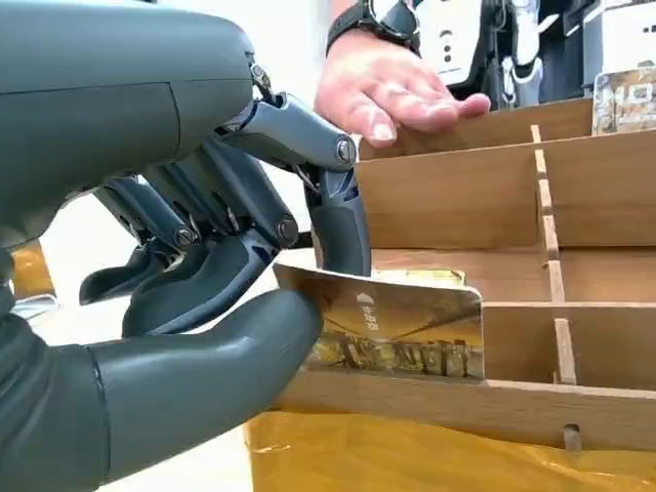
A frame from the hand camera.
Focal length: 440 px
estimated depth of the surface at (479, 175): 0.217 metres
direct distance the box @ (616, 195)–the surface at (479, 175): 0.059 metres
the box @ (616, 195) depth from viewpoint: 0.195 metres
the surface at (538, 333) z-depth: 0.130 metres
the surface at (481, 418) distance from viewpoint: 0.121 metres
sensor-to-surface at (367, 449) distance: 0.135 metres
distance from camera to the surface at (515, 443): 0.120 metres
